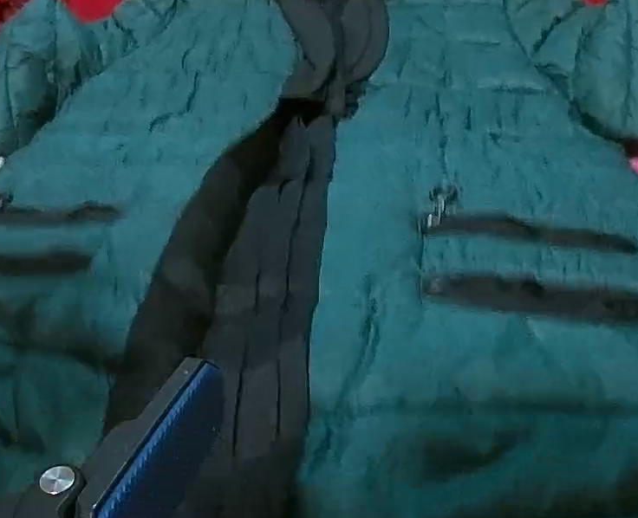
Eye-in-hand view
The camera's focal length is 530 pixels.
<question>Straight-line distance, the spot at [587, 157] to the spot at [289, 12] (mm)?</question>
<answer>My estimate is 286 millimetres.</answer>
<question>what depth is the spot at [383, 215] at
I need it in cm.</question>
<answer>I'd estimate 25.3 centimetres.</answer>
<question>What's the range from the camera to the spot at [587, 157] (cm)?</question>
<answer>The spot at [587, 157] sits about 30.4 centimetres away.</answer>
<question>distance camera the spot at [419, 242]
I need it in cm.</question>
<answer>About 23.8 centimetres from the camera.</answer>
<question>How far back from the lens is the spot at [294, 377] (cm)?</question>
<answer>Its depth is about 18.9 centimetres.</answer>
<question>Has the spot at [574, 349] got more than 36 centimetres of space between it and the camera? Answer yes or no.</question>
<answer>No.</answer>
